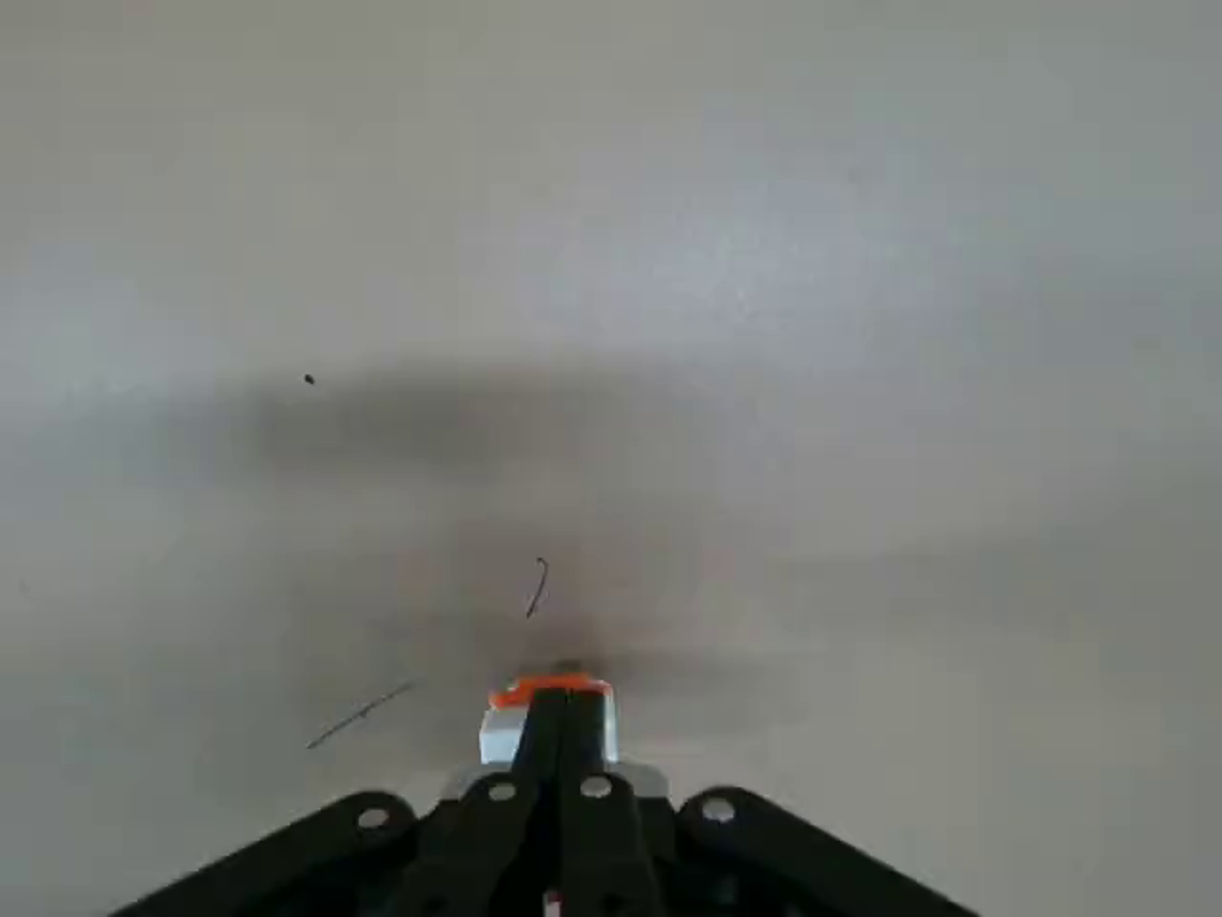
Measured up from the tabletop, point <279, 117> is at 0 millimeters.
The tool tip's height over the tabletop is 83 millimeters.
